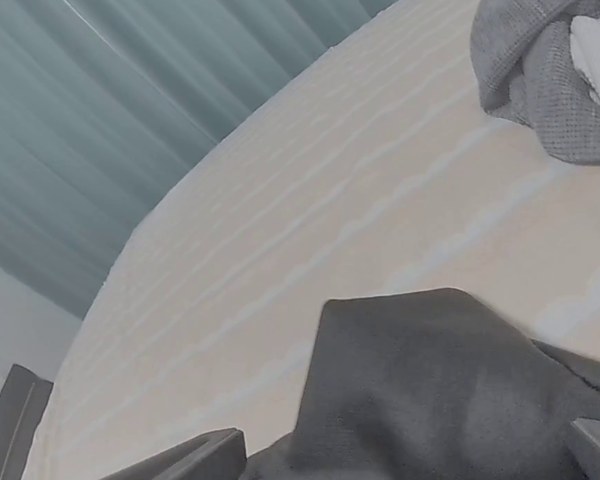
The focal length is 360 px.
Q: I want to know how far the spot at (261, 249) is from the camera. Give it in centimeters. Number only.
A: 36.7
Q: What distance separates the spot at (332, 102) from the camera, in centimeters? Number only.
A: 52.7
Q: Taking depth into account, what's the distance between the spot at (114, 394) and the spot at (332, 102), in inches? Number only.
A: 20.2
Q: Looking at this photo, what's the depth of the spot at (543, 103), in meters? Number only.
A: 0.162
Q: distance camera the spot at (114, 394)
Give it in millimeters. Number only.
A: 455
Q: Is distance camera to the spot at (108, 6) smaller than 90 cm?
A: no
